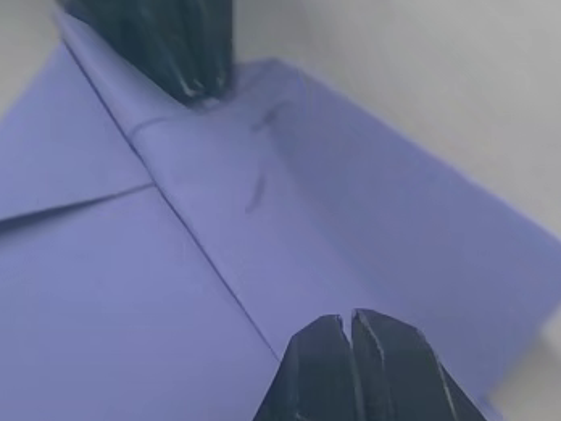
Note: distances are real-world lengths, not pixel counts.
Q1. Kindly provide the distance between the spot at (447,120) and the spot at (145,5).
A1. 0.070 m

Q2. Estimate how far from the lens the spot at (447,120) is.
A2. 0.145 m

Q3. i need the depth for the spot at (324,75)
A3. 0.149 m

Q4. Determine the distance from the spot at (26,241) to the spot at (437,233).
A4. 0.075 m

